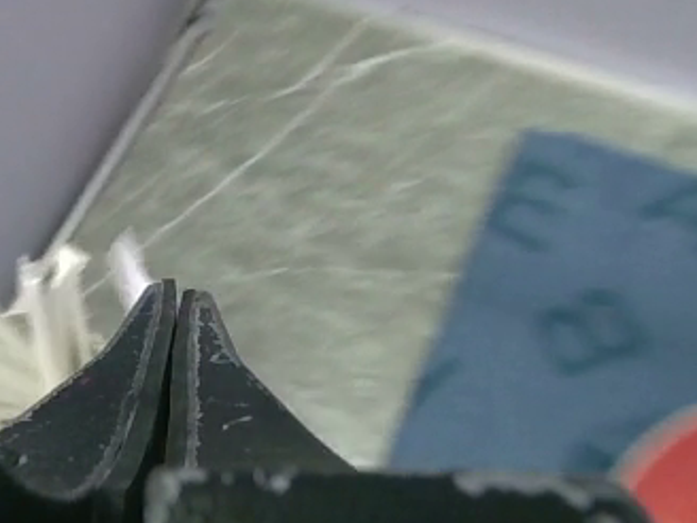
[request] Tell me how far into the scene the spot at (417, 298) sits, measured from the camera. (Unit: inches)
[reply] 22.0 inches
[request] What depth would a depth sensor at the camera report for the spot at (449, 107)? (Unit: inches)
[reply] 24.1 inches
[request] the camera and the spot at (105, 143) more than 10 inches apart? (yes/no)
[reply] yes
